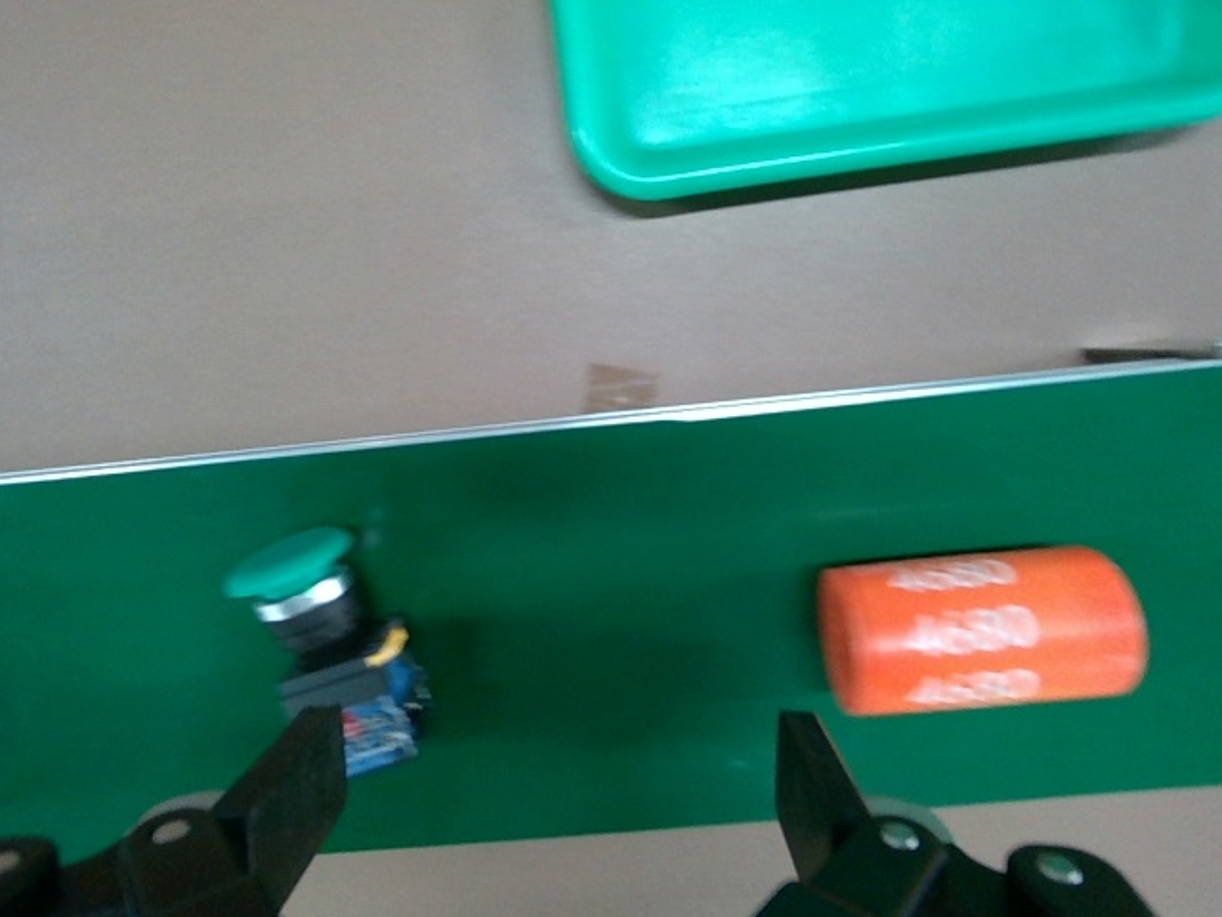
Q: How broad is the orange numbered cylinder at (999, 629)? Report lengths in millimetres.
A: 46 millimetres
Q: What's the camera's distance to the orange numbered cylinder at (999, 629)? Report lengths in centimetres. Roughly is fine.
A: 22 centimetres
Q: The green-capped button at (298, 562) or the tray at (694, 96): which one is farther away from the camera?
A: the tray
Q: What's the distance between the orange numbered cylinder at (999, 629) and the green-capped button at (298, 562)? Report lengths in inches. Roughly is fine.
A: 8 inches
